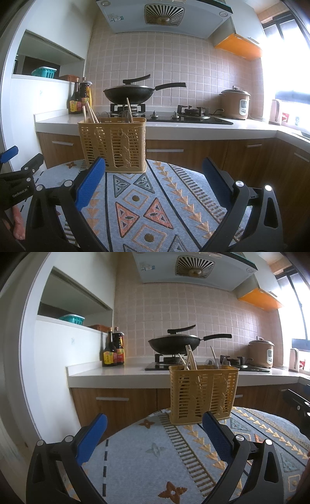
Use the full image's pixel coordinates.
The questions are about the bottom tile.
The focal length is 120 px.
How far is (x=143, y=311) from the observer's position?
889 mm

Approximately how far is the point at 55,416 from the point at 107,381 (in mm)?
271

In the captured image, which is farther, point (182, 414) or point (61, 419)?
point (61, 419)

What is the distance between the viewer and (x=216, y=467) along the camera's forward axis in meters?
0.146

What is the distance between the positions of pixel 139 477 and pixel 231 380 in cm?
29.1

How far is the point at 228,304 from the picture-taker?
2.677ft

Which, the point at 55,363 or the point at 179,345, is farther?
the point at 179,345

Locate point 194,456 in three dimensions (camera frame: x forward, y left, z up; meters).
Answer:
(0.185, -0.075, -0.144)

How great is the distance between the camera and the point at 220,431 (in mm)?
71

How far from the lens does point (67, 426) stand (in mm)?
394

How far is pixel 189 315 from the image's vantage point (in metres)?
0.877

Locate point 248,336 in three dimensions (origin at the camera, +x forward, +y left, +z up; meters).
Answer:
(0.868, -0.944, 0.443)

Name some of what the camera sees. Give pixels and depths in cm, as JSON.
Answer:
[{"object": "kitchen counter", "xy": [116, 376], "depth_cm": 41.1}, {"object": "black wok", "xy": [174, 342], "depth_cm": 56.8}, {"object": "yellow slotted utensil basket", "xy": [202, 394], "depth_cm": 26.9}]

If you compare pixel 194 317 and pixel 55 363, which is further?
pixel 194 317

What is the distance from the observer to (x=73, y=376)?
42.3 centimetres

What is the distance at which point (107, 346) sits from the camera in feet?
2.420

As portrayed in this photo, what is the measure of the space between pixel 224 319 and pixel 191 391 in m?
1.004

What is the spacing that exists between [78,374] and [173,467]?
0.523 metres
